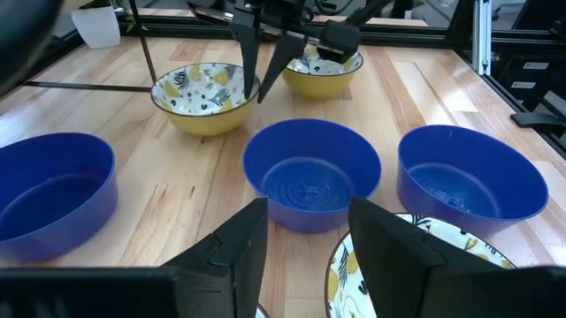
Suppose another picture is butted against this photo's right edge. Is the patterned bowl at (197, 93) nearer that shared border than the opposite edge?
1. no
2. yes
1
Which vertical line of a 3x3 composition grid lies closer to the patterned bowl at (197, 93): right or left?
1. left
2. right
1
